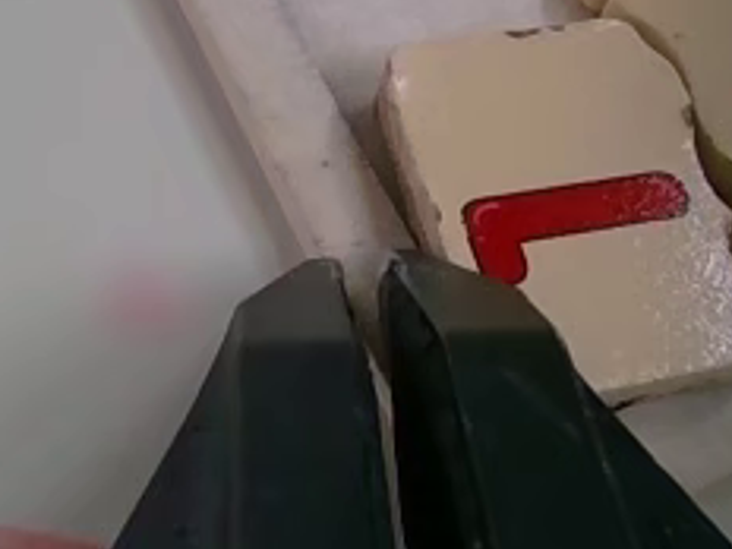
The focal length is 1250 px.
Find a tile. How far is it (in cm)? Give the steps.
Pixel: (547, 162)
Edge pixels: (491, 35), (656, 389)
Size in the image = √((656 - 491)² + (389 - 35)²) = 391 px
True size ≈ 3.5 cm
Distance from the camera = focal length · true size / size in the image = 1250 · 3.5 / 391 = 11.2 cm
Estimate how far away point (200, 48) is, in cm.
12.2
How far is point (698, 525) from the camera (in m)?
0.069
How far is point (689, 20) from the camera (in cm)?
12.0
